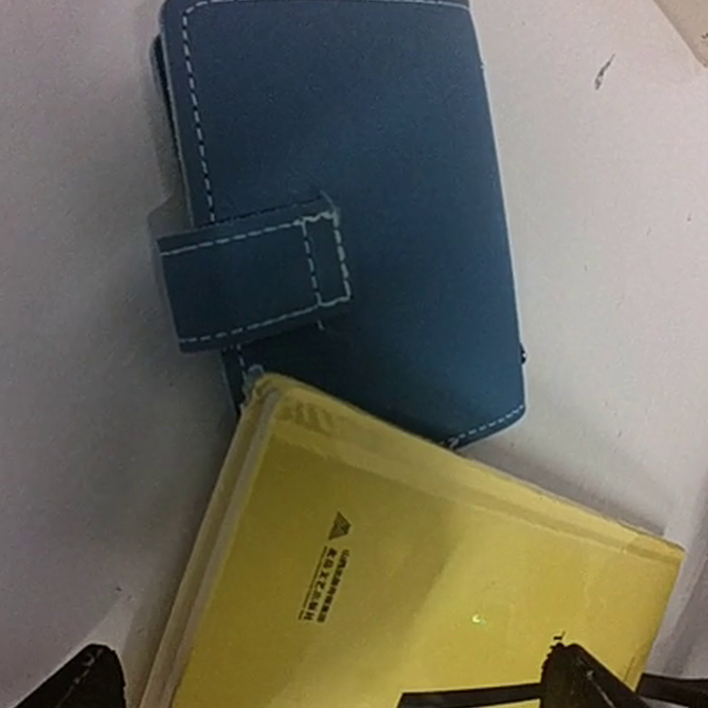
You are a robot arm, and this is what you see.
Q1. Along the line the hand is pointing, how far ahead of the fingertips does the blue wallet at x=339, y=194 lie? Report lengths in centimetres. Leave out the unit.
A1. 5.3

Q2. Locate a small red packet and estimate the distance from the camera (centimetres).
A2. Not in this picture.

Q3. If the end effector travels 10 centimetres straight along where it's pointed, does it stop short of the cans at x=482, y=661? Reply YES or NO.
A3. No cans in view.

